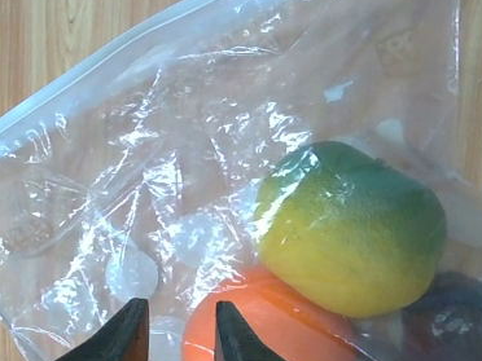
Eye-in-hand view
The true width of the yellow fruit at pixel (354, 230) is 6.9 cm.
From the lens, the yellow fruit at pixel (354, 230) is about 17.2 cm away.
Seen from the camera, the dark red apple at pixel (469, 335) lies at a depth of 19.5 cm.
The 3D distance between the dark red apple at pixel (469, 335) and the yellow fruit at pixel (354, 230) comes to 7.0 cm.
